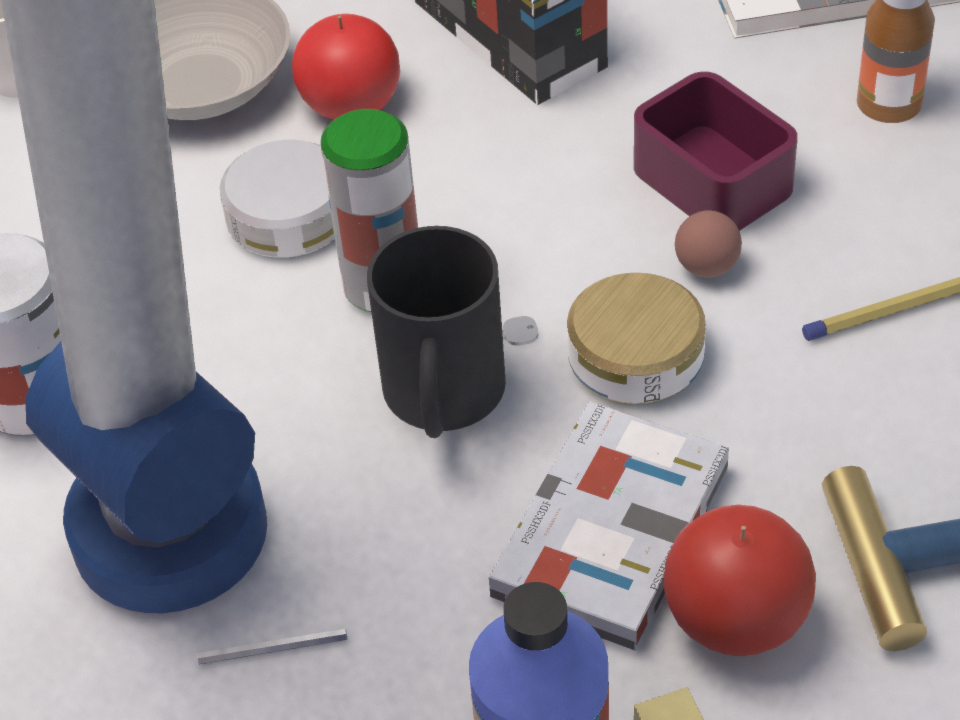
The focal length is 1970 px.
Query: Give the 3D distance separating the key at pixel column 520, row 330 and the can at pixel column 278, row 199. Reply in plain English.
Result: Between the key at pixel column 520, row 330 and the can at pixel column 278, row 199, the distance is 7.3 in.
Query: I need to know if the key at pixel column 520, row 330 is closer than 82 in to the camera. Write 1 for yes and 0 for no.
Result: 1
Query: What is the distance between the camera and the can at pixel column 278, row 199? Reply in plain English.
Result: From the lens, the can at pixel column 278, row 199 is about 51.0 in away.
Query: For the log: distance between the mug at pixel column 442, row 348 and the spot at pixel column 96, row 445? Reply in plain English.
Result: distance from the mug at pixel column 442, row 348 to the spot at pixel column 96, row 445 is roughly 8.4 in
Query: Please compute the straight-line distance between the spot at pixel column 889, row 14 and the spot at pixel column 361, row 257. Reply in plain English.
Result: A string stretched from the spot at pixel column 889, row 14 to the spot at pixel column 361, row 257 would measure 15.3 in.
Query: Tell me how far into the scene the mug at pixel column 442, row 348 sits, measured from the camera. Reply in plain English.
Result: The z-distance from the camera to the mug at pixel column 442, row 348 is 45.2 in.
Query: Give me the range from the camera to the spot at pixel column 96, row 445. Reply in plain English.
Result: The scene depth at the spot at pixel column 96, row 445 is 41.2 in.
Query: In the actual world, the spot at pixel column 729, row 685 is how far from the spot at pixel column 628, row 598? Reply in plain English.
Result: The distance separating the spot at pixel column 729, row 685 and the spot at pixel column 628, row 598 is roughly 2.8 in.
